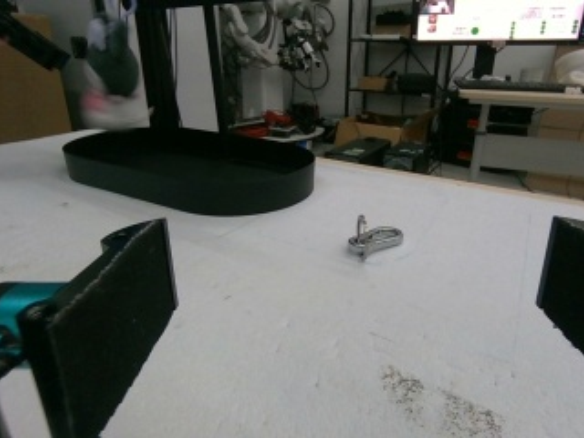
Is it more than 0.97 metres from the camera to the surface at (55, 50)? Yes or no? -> no
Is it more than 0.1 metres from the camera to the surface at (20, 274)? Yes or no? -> yes
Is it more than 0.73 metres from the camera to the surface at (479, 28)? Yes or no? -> yes
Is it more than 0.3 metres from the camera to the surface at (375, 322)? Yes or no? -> no
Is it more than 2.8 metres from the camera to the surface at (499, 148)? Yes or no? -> no
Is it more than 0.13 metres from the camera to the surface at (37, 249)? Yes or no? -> yes
